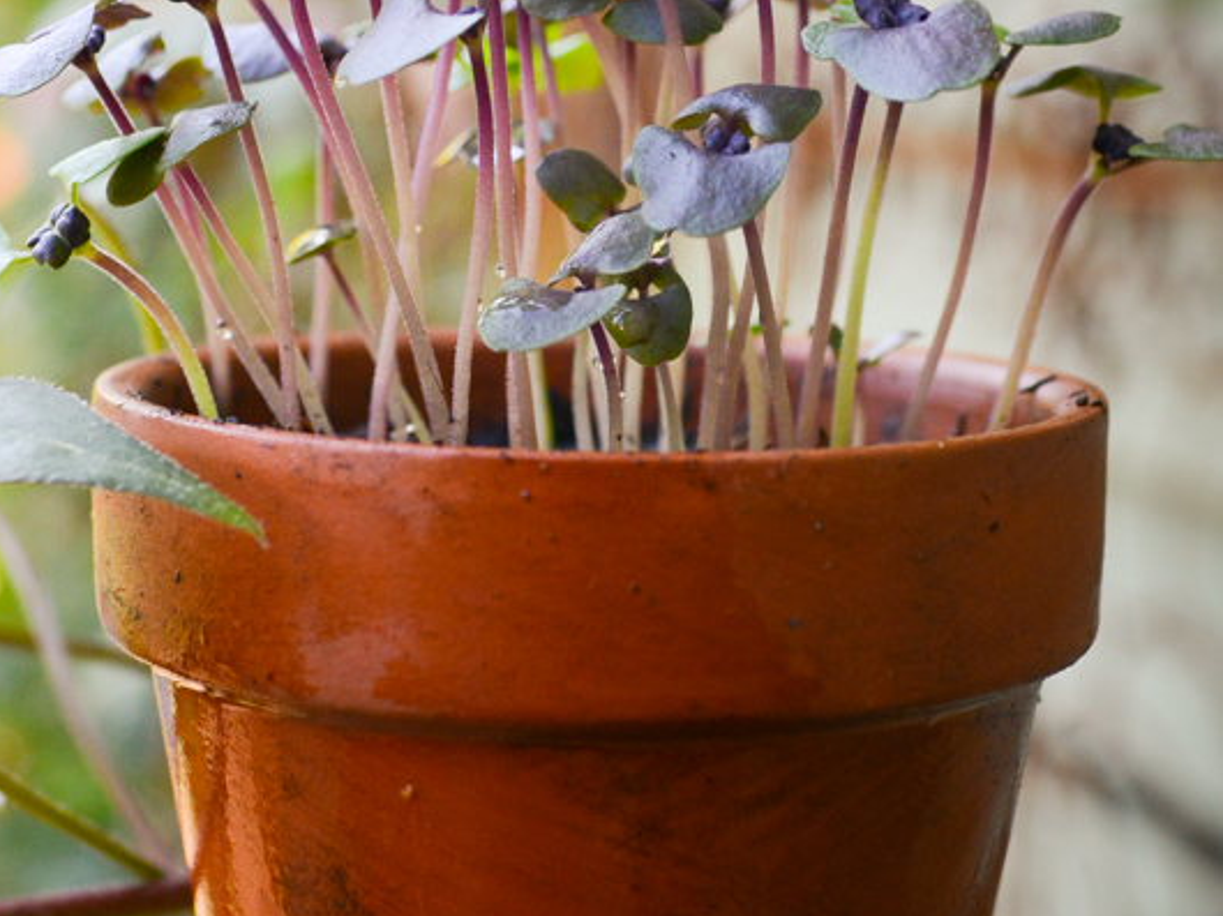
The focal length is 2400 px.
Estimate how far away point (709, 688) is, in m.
0.163
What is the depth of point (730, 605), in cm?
16.3
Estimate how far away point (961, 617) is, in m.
0.169
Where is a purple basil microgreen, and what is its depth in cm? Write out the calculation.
Position in the image: (919, 51)
Edges: (811, 51), (1000, 42)
Size in the image = √((1000 − 811)² + (51 − 42)²) = 189 px
True size ≈ 1.3 cm
Depth = focal length × true size ÷ size in the image = 2400 × 1.3 ÷ 189 = 16.5 cm
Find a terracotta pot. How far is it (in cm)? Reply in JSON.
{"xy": [601, 891], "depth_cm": 16.8}
